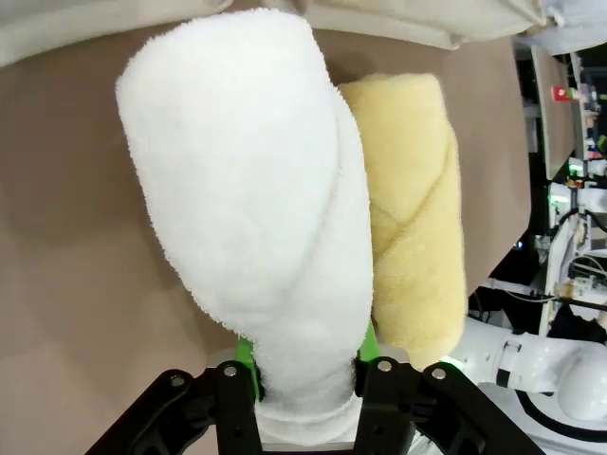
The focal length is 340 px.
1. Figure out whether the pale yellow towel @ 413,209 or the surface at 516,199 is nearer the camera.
the pale yellow towel @ 413,209
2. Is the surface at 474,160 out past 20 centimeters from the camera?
yes
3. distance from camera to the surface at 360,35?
9.8 inches
